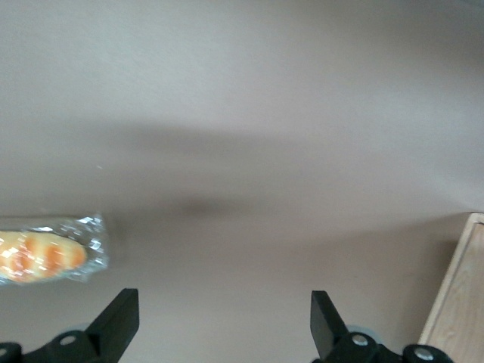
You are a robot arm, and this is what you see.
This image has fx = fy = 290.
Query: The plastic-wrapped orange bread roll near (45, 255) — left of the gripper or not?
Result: yes
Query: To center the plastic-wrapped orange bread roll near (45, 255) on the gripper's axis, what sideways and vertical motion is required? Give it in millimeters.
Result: left 241 millimeters, down 72 millimeters
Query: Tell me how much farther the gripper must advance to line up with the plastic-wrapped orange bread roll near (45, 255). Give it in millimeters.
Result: about 202 millimeters
